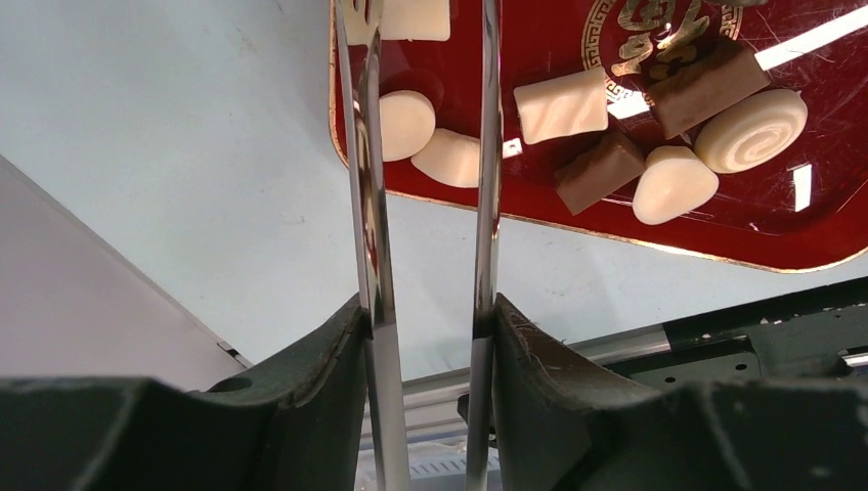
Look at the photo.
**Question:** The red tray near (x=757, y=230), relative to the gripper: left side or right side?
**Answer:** Right

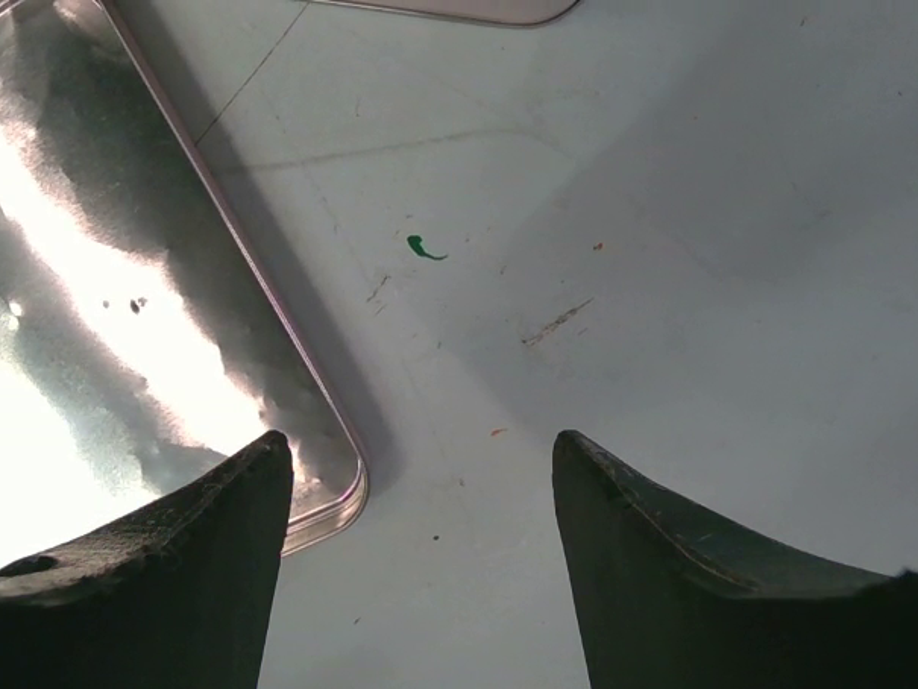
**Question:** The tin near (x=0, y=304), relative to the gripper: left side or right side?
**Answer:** Left

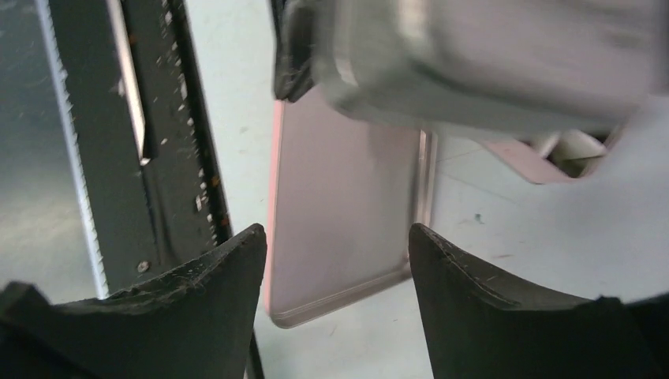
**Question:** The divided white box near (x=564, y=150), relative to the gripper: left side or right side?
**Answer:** Right

